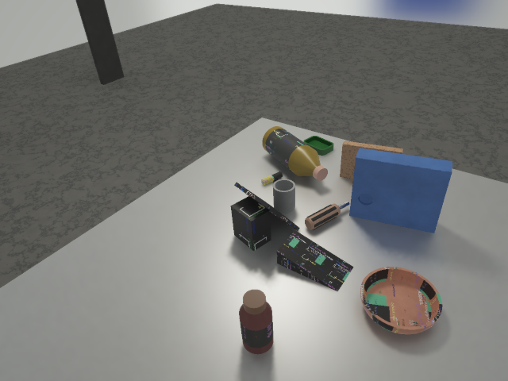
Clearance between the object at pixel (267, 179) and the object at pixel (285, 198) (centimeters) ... 6.2 centimeters
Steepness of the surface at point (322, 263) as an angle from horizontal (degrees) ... 15°
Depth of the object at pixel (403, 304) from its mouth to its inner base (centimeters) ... 2.0 centimeters
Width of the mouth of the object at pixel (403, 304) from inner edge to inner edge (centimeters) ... 10.5 centimeters
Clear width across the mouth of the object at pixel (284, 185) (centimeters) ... 3.6 centimeters
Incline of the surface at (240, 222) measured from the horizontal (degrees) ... 90°
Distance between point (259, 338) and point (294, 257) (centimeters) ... 17.0 centimeters
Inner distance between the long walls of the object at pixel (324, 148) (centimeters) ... 4.1 centimeters
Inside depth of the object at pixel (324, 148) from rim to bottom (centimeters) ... 1.1 centimeters
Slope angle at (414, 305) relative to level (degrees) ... 0°
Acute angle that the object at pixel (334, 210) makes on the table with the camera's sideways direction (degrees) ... 35°
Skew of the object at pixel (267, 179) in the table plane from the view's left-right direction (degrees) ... 34°
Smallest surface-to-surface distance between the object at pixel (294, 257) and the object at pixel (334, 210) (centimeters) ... 3.8 centimeters
